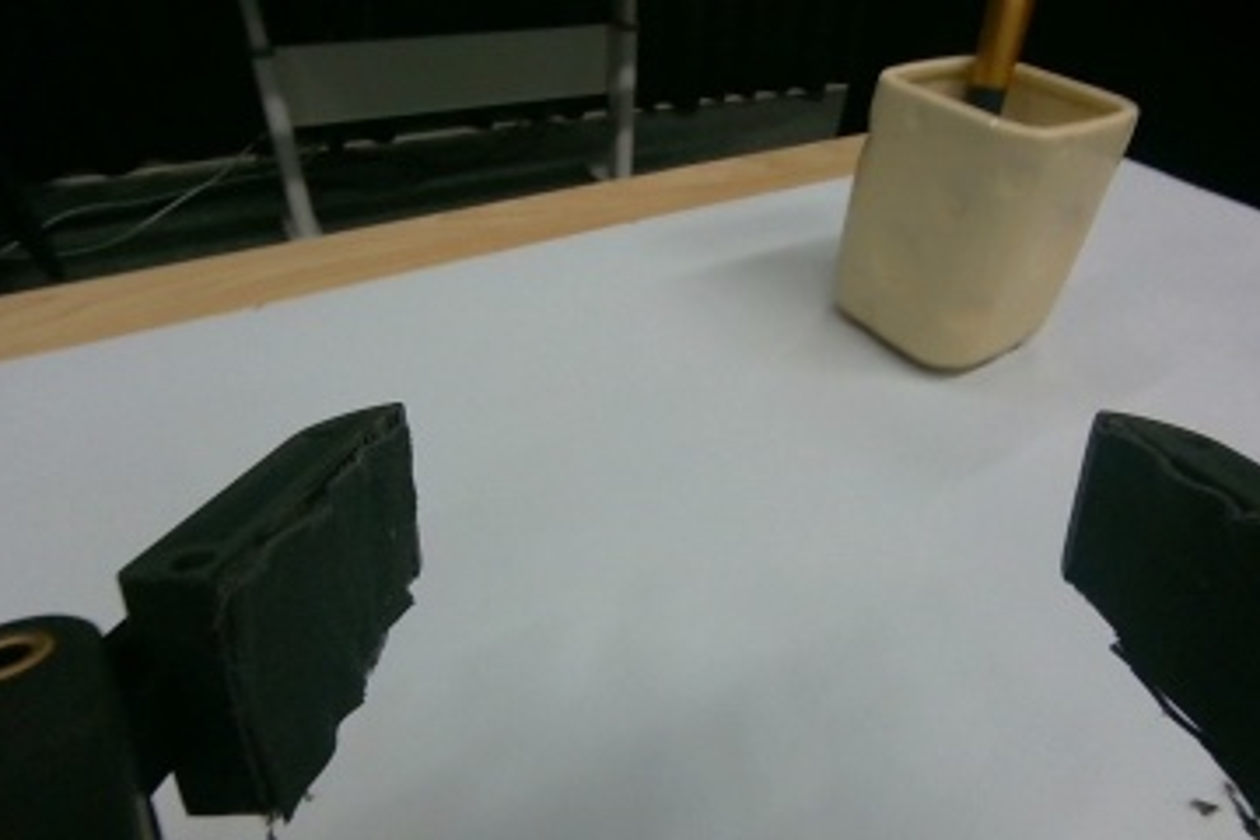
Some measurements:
**Question:** teleop here, will the cup seen at column 981, row 204 fit between the pads at 20 cm open? (Y/N)
**Answer:** Y

**Question:** Find the depth of the cup seen at column 981, row 204.
**Answer:** Approximately 28.6 cm.

